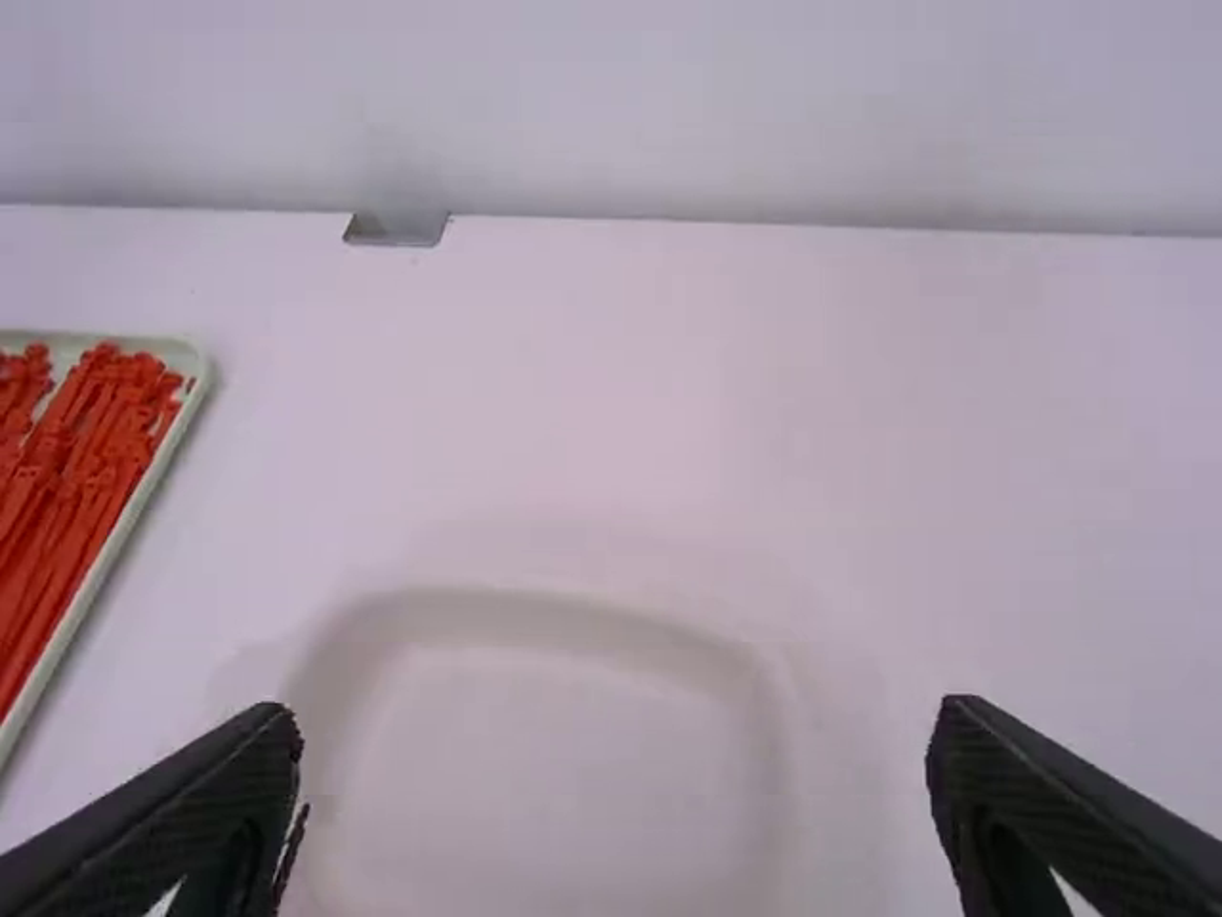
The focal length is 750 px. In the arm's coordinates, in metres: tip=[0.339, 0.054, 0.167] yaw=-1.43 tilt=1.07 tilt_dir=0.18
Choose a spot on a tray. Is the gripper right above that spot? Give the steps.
Tray: pixel (180, 354)
Spot straight below the gripper: (662, 897)
Error right in the picture ≈ -0.259 m
Error up in the picture ≈ 0.267 m
Picture right, in the arm's axes = (cos(yaw), sin(yaw)) = (cos(-1.43), sin(-1.43)) = (0.140, -0.990)
Picture up, in the arm's axes = (-sin(yaw), cos(yaw)) = (0.990, 0.140)
Move = error right × picture right + error up × picture up = -0.259 × (0.140, -0.990) + 0.267 × (0.990, 0.140) = (0.228, 0.294) m
Target = tip + move = (0.339, 0.054) + (0.228, 0.294) = (0.567, 0.348) m
Distance to move = √(0.228² + 0.294²) = 0.372 m
Lined up (within 0.02 m)? 0.372 ≥ 0.02, so no
